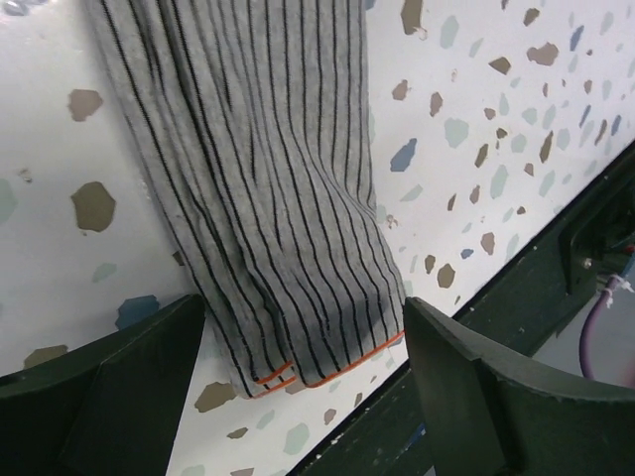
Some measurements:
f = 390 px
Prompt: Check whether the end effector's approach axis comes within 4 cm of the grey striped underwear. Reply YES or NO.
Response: NO

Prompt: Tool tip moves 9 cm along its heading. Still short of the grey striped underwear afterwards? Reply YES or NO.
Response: NO

